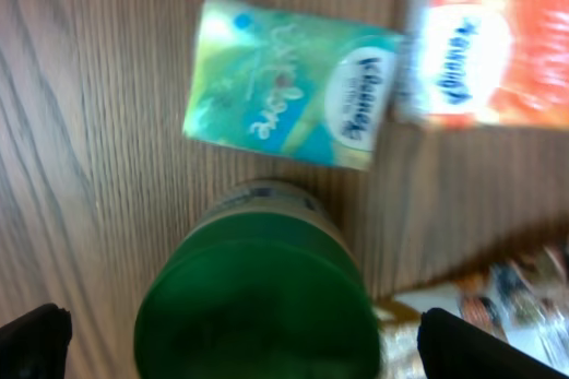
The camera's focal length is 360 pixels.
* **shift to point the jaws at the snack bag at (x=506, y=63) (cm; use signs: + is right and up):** [8, 6]
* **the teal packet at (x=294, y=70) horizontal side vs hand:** right
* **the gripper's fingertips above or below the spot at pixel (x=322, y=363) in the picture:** above
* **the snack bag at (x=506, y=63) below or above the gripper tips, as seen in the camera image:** above
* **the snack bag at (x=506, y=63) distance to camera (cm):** 12
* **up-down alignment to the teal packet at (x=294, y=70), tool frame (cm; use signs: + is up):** 6
